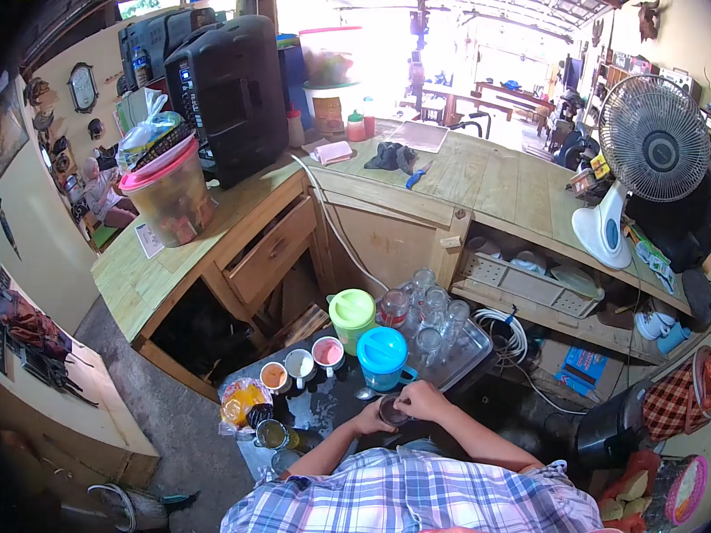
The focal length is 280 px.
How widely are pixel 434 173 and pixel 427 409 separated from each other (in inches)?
27.31

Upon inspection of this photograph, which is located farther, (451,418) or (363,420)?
(363,420)

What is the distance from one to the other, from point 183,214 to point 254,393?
533 millimetres

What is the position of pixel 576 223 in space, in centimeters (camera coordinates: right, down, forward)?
(69.5, -13.5, 65.0)

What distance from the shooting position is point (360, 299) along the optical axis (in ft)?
2.124

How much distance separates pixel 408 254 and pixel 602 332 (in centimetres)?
88.7

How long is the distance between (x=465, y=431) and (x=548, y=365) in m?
1.098

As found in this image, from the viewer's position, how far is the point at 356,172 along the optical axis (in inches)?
33.62

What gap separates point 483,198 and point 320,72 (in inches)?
30.24

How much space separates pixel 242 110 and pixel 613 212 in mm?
1219

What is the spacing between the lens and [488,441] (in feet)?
1.277

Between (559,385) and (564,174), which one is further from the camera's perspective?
(559,385)

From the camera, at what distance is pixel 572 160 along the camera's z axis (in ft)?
8.300

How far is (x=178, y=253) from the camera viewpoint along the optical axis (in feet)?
2.212

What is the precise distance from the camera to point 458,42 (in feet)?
21.682

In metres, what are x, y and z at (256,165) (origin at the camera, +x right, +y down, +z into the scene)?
(-0.377, -0.371, 0.932)

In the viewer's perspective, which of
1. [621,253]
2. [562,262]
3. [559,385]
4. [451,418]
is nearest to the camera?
[451,418]

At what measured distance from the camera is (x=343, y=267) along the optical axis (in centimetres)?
124.1

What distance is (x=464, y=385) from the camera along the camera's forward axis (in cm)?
66.7

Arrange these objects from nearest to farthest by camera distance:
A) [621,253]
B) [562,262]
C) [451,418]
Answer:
[451,418]
[621,253]
[562,262]

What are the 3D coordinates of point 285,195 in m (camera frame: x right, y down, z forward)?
(-0.240, -0.238, 0.893)

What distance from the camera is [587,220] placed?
2.076ft
